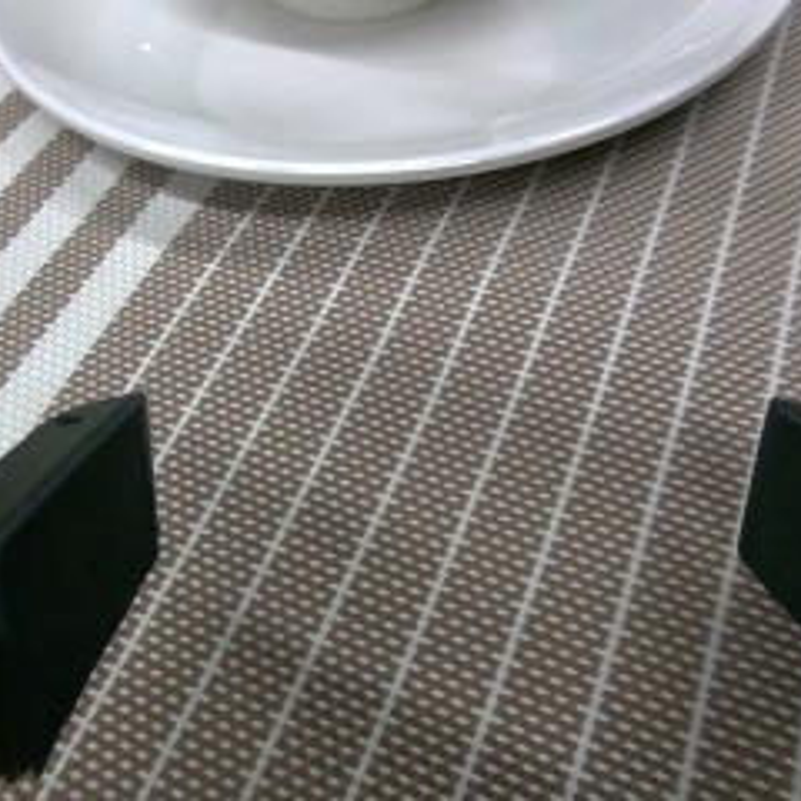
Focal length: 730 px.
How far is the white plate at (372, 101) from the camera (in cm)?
14.5
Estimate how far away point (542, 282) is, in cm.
13.5
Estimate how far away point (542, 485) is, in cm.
11.5
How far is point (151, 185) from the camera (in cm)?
15.8
